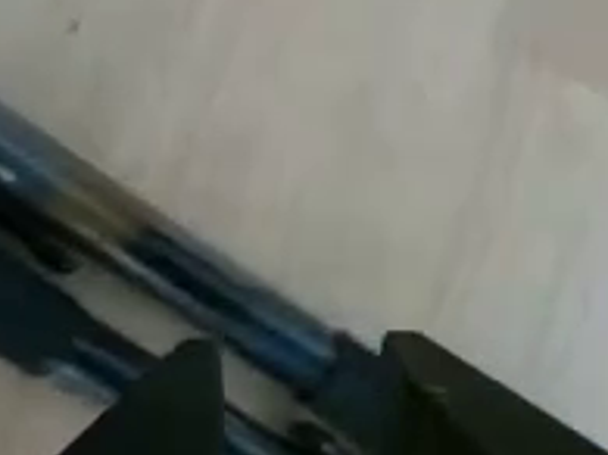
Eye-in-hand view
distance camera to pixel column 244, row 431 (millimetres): 131
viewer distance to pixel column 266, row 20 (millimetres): 135
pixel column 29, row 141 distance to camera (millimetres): 120
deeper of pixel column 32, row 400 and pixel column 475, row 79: pixel column 475, row 79
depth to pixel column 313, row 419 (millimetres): 136
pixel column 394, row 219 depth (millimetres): 143
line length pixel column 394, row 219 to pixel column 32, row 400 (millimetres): 55
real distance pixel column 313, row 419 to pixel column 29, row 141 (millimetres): 52
